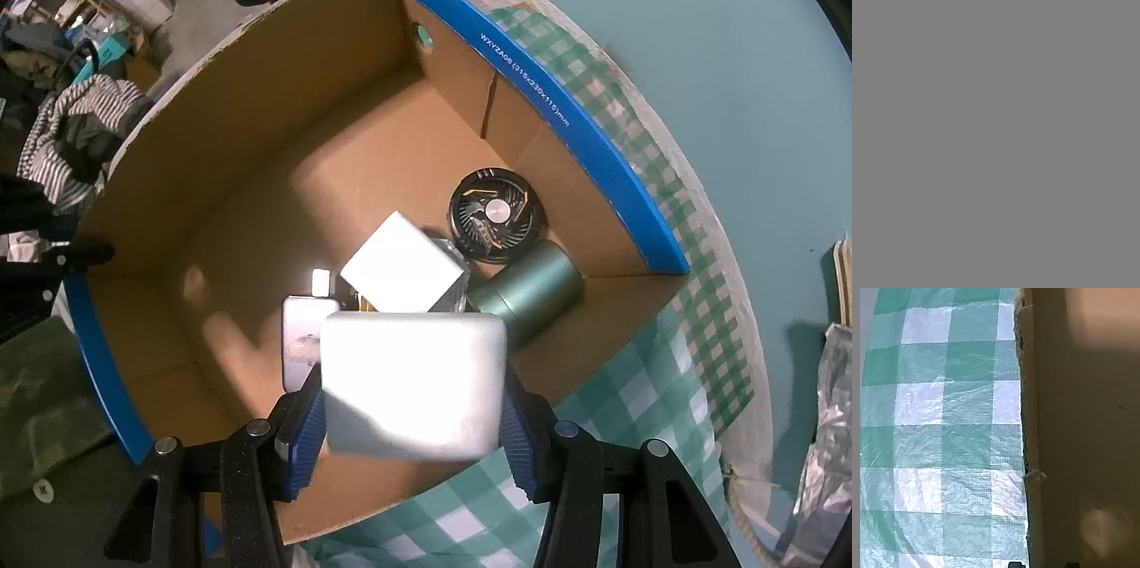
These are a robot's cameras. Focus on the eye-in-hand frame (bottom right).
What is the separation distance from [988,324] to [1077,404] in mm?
86

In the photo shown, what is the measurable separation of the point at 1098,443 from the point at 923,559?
0.143 meters

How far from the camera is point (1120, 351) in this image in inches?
8.08

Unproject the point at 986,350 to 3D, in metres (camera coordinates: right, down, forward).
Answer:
(-0.010, -0.055, 0.219)

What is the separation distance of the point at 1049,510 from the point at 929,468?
8.5 cm

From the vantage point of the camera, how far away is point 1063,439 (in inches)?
7.94

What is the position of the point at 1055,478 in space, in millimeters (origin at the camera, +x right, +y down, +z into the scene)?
(35, 32, 199)

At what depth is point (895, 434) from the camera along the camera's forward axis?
0.219 meters

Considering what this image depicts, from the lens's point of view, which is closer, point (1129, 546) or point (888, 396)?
point (1129, 546)

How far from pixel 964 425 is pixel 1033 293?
106 mm

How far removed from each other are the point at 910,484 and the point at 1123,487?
14.3cm

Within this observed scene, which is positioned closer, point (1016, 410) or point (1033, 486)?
point (1033, 486)

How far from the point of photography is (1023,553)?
19.8 cm

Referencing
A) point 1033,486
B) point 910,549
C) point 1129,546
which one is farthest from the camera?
point 910,549

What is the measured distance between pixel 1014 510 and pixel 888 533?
93 mm

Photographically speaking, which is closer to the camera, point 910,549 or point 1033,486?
point 1033,486

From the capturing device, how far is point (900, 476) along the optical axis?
215 mm

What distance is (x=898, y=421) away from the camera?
0.220 metres

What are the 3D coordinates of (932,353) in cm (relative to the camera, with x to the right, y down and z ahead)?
(-4.8, -5.4, 22.4)

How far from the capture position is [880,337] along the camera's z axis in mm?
231

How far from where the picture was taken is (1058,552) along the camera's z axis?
0.628 ft

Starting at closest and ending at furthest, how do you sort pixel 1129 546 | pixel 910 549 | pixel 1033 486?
1. pixel 1033 486
2. pixel 1129 546
3. pixel 910 549

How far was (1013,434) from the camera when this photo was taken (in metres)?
0.210
